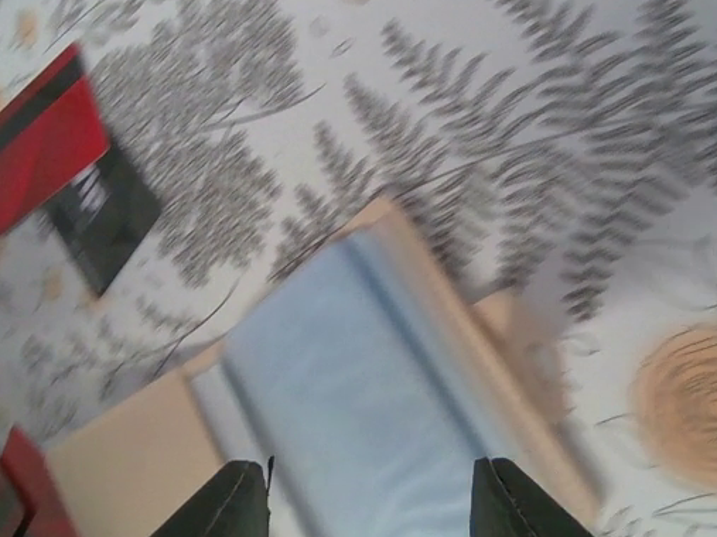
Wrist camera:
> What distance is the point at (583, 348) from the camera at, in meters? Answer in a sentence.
From the viewpoint of this photo, the point at (583, 348) is 0.158 meters away.
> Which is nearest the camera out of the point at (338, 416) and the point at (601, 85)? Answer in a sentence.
Looking at the point at (338, 416) and the point at (601, 85), what sits nearer the lens is the point at (601, 85).
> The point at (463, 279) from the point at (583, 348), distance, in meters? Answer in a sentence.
Going straight from the point at (463, 279) to the point at (583, 348) covers 0.038 meters.
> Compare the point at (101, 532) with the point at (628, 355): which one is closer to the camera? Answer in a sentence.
Of the point at (101, 532) and the point at (628, 355), nearest the camera position is the point at (628, 355).
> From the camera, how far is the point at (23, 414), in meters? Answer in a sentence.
From the lens, the point at (23, 414) is about 0.273 meters away.
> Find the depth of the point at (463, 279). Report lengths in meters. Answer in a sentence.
From where the picture was taken, the point at (463, 279) is about 0.174 meters away.
